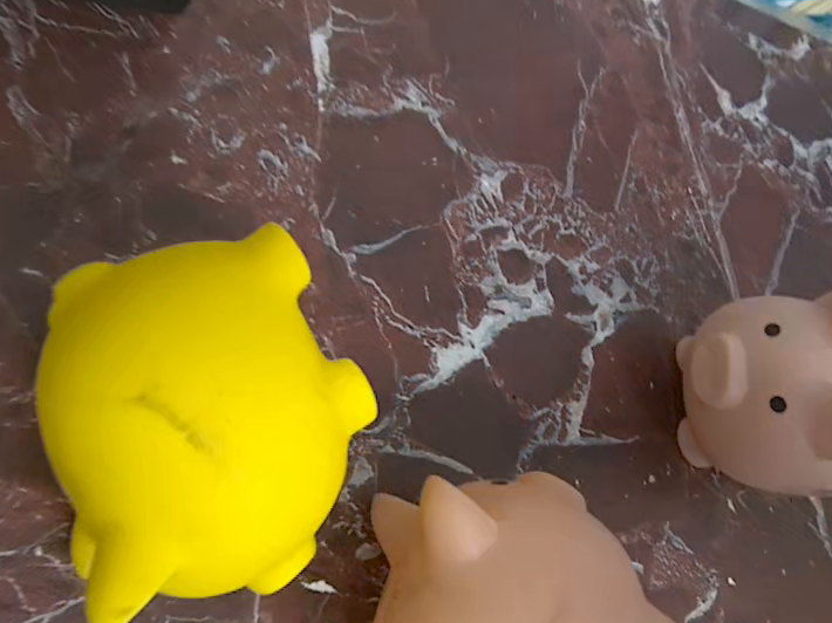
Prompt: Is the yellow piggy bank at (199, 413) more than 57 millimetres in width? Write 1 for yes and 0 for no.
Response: 1

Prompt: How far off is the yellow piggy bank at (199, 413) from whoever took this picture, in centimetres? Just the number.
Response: 23.9

